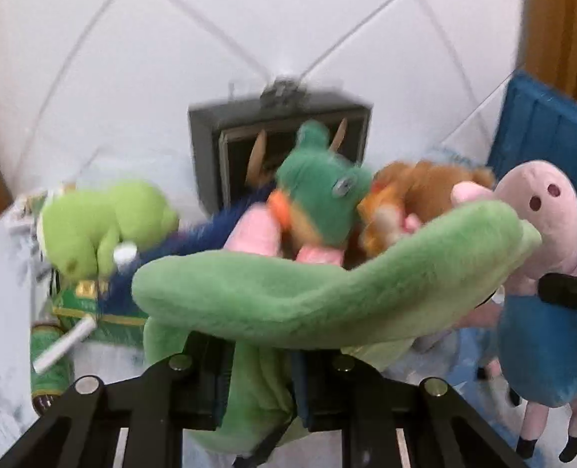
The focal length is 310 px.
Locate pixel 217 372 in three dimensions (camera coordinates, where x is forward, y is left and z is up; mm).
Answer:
(76, 19, -38)

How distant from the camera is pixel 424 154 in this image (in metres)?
0.78

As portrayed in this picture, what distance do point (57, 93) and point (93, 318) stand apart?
0.52 meters

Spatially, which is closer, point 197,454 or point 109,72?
point 197,454

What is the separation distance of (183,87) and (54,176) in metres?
0.39

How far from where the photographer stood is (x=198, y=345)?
0.274 ft

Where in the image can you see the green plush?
[310, 288]

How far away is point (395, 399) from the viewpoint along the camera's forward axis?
6.8 cm

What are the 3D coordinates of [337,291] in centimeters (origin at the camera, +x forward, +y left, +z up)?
(6.8, -1.1, -1.3)

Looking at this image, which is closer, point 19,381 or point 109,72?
point 19,381

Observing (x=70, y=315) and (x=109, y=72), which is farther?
(x=109, y=72)

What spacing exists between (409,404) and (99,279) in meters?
0.39

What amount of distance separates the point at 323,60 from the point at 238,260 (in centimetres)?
62.7

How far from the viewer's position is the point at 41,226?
31.1 cm

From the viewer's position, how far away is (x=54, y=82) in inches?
17.65

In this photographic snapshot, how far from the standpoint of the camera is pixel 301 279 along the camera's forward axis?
0.288ft

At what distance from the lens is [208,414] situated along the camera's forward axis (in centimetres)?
6.3

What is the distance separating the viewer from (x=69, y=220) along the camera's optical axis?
0.32 meters
